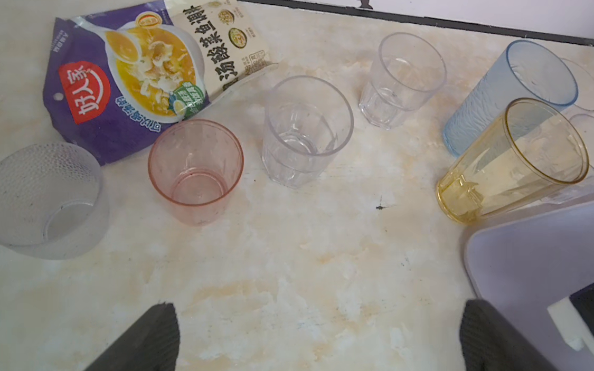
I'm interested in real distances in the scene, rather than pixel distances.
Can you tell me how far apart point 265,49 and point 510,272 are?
1.197ft

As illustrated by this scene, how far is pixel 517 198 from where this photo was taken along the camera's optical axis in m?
0.32

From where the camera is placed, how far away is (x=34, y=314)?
304mm

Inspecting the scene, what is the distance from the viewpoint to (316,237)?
1.224 feet

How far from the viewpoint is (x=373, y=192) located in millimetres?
407

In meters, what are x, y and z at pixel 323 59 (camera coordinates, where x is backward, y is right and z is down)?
(-0.469, 0.038, -0.164)

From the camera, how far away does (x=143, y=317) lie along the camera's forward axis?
0.299 ft

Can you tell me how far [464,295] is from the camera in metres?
0.38

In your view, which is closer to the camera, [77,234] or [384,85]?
[77,234]

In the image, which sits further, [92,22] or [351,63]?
[351,63]

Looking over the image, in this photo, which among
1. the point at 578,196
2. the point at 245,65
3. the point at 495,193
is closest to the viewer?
the point at 495,193

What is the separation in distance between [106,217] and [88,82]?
6.05 inches

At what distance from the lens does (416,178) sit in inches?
16.76

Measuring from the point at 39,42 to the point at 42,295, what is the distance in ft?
0.83

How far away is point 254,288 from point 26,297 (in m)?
0.18

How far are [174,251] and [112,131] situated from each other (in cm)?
13.2

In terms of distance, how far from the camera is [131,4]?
0.43 meters

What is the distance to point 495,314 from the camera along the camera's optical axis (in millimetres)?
88

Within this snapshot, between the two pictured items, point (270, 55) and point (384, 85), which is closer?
point (384, 85)

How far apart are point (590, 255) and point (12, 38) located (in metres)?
0.70

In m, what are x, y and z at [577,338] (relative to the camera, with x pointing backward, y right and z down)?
(-0.279, 0.214, 0.106)

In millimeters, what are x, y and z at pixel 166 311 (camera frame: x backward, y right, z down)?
(-98, -33, 28)

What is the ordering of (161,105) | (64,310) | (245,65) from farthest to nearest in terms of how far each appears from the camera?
(245,65) → (161,105) → (64,310)
